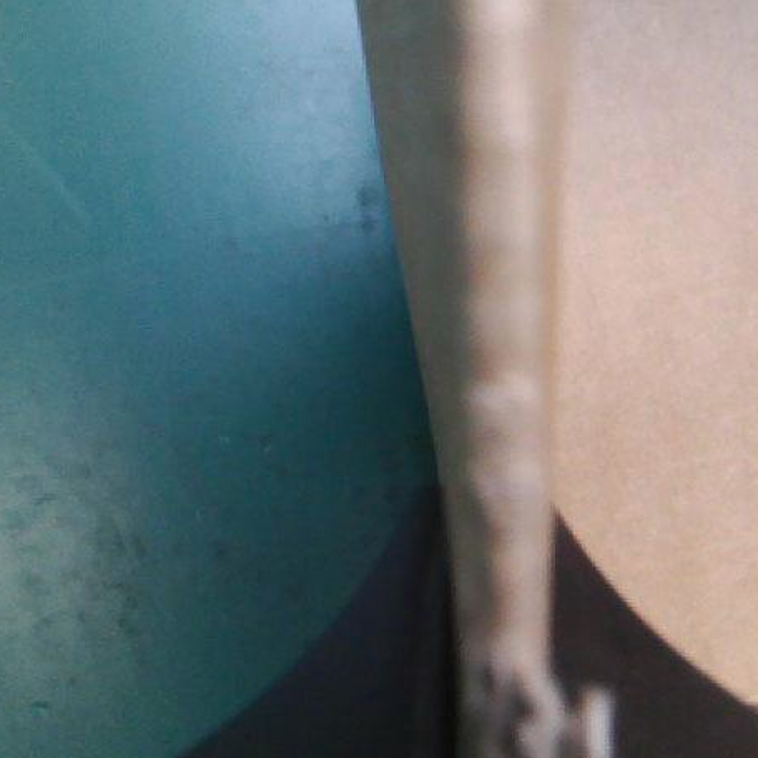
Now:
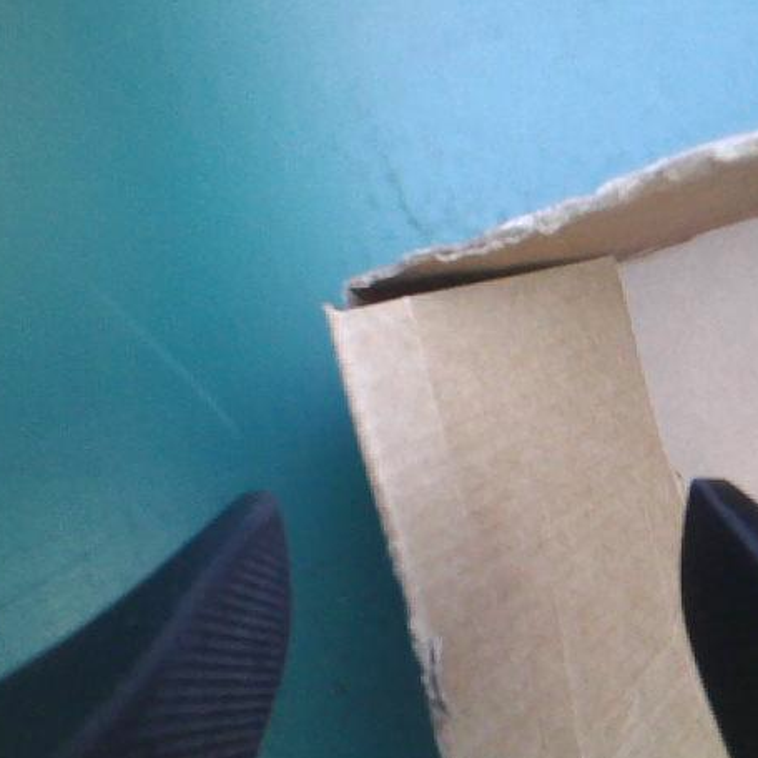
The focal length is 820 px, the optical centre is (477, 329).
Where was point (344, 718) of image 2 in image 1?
[211, 583]
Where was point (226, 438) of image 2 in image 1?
[50, 227]
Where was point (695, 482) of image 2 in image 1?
on the gripper
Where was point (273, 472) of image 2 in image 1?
[116, 276]
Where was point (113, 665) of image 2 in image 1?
on the gripper
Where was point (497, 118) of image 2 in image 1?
out of view
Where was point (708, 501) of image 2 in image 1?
on the gripper
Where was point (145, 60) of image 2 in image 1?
out of view
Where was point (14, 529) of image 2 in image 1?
out of view
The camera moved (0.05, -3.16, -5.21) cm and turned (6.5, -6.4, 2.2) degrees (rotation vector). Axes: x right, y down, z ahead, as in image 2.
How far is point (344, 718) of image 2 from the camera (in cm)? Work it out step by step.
Same point in image 1: (211, 583)
Lens distortion: small
With the camera's turn undone = (211, 583) rotated by (-6.5, 6.4, -2.2) degrees = (312, 689)
Parallax in x = 312 - 344 = -32 px
Pixels from centre = 312 - 477 = -165 px
Depth = (focal length × move right - pixels from centre × move ahead) / parallax = (820 × 0.05 - (-165) × (-5.21)) / (-32) = (41 - 859.65) / (-32) = -818.65 / (-32) = 25.6 cm
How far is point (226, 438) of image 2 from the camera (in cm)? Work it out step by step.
Same point in image 1: (50, 227)
Lens distortion: small
With the camera's turn undone = (50, 227) rotated by (-6.5, 6.4, -2.2) degrees = (161, 337)
Parallax in y = 337 - 438 = -101 px
Pixels from centre = 337 - 329 = 8 px
Depth = (focal length × move down - pixels from centre × move ahead) / parallax = (820 × (-3.16) - 8 × (-5.21)) / (-101) = (-2591.2 - (-41.68)) / (-101) = -2549.52 / (-101) = 25.2 cm
